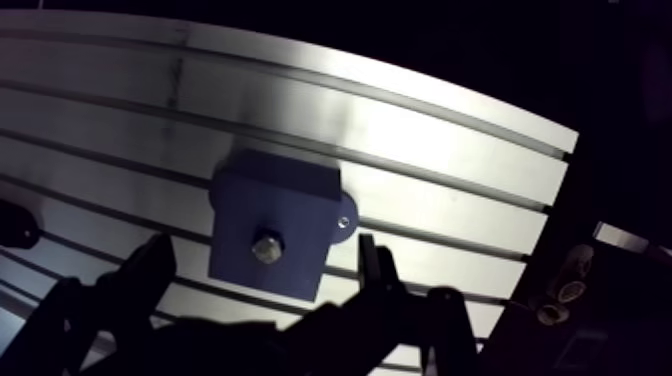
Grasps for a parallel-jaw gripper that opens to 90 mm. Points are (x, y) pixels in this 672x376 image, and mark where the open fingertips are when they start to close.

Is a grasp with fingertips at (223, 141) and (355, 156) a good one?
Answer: No

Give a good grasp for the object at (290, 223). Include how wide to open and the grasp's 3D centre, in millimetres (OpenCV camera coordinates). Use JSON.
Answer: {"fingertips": [[210, 211], [339, 242]], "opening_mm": 90, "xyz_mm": [-38, 19, 254]}

